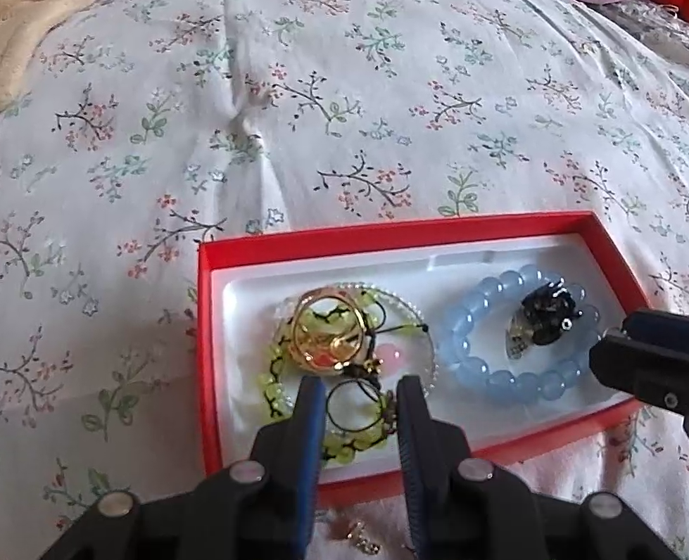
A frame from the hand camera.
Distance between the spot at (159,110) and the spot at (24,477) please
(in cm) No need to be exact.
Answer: Close to 25 centimetres.
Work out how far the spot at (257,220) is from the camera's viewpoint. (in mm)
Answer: Approximately 225 millimetres.
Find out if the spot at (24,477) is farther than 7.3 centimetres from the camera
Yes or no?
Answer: Yes
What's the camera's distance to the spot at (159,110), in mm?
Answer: It's 271 millimetres away.
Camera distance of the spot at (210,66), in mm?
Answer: Roughly 276 millimetres.
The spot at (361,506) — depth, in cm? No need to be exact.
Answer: The depth is 16 centimetres.
